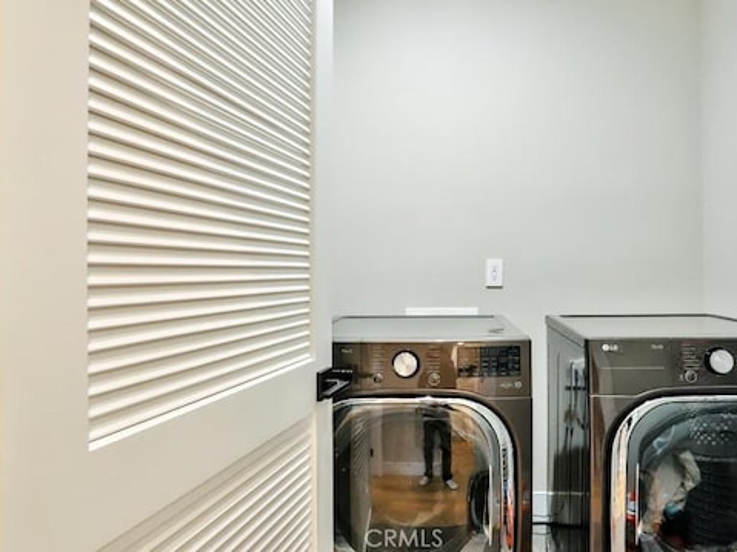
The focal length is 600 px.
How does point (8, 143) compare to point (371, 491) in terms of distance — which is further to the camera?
point (371, 491)

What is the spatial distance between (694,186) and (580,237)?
18.7 inches

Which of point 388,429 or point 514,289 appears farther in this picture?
point 514,289

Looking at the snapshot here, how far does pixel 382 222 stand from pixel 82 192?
188 cm

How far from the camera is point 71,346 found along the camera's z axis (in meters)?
0.56

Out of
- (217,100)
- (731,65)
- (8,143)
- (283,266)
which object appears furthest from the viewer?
(731,65)

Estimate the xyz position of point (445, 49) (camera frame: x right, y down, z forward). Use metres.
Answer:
(0.31, -0.91, 2.41)

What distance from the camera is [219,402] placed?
2.74ft

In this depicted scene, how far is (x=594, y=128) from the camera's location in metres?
2.39

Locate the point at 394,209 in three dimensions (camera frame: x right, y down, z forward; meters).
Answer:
(0.10, -0.27, 2.42)

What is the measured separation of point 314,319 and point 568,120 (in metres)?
1.60

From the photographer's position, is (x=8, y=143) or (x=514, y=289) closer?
(x=8, y=143)

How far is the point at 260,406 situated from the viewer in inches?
38.4

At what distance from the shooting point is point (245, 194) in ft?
3.07

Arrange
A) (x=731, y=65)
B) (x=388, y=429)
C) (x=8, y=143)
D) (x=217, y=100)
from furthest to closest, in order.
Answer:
1. (x=731, y=65)
2. (x=388, y=429)
3. (x=217, y=100)
4. (x=8, y=143)

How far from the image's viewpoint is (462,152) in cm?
241

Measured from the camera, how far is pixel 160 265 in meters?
0.71

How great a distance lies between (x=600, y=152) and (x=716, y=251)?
0.56 m

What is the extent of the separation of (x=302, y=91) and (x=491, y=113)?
1.37m

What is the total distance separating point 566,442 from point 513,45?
1530mm

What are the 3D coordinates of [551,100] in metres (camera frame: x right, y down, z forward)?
(0.72, -0.70, 2.39)

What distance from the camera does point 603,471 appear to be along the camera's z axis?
152cm

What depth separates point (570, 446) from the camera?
1.79 m
